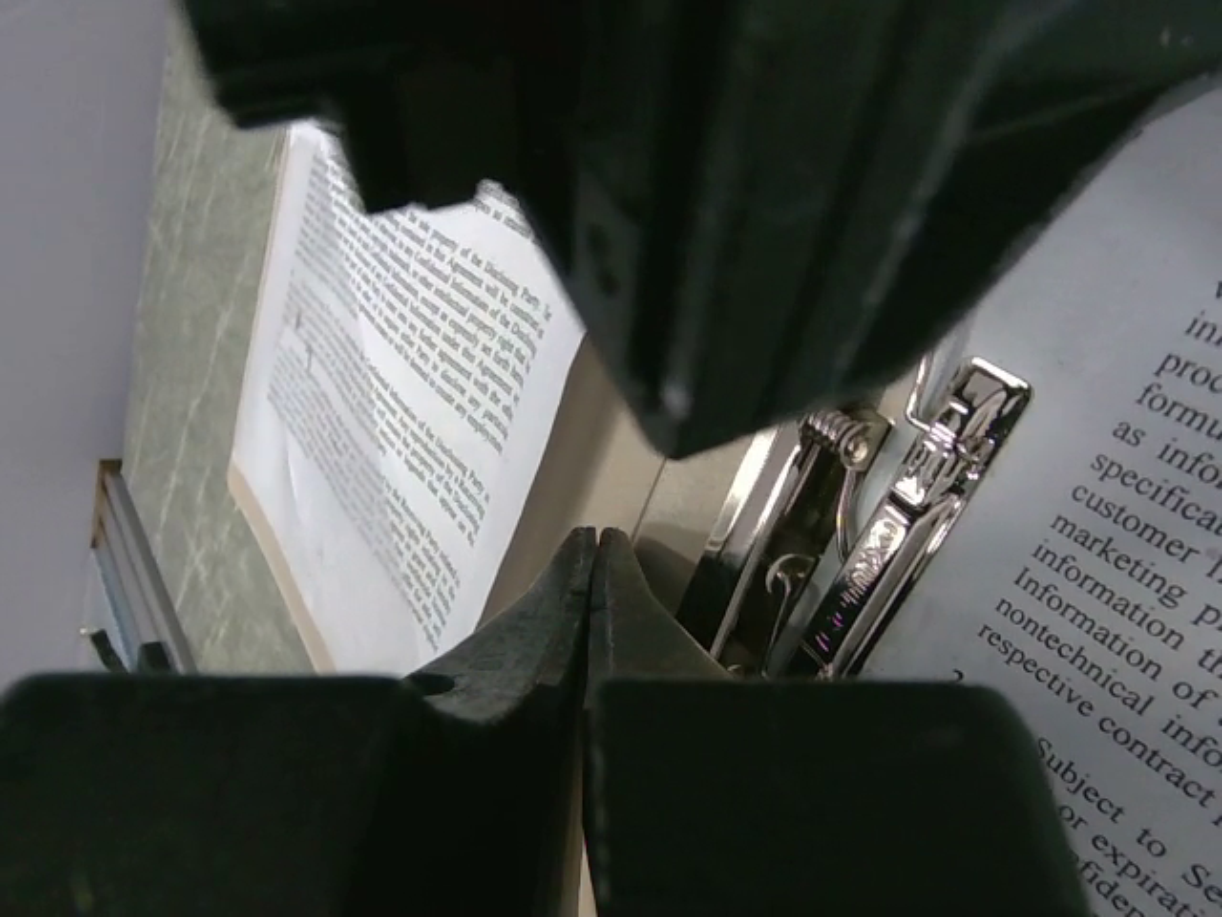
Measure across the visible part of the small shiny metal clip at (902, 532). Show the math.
Real size ≈ 1.0 cm
Endpoints: (873, 513), (933, 553)
Size in the image = √((933 - 873)² + (553 - 513)²) = 72 px
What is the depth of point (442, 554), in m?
0.206
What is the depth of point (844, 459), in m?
0.116
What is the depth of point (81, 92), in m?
0.450
